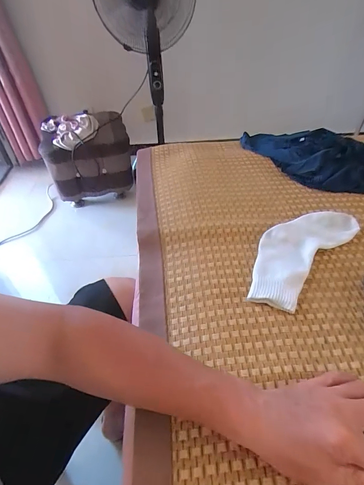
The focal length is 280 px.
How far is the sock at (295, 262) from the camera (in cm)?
50.7
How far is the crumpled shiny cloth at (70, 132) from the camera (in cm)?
135.9
